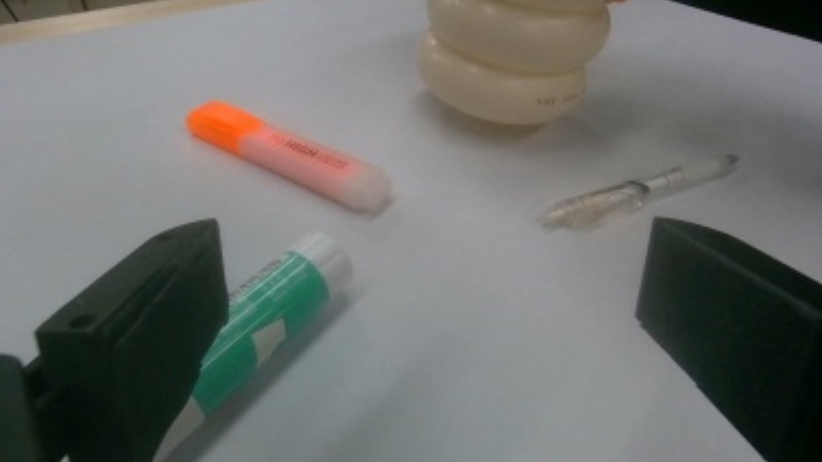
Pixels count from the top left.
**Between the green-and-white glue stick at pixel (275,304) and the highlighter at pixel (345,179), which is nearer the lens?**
The green-and-white glue stick.

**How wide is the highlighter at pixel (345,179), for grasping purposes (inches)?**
That'd be about 0.9 inches.

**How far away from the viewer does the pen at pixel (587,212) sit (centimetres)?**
The camera is 23.5 centimetres from the pen at pixel (587,212).

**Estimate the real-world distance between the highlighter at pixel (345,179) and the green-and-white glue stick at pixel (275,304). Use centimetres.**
Estimated: 8.3 centimetres.

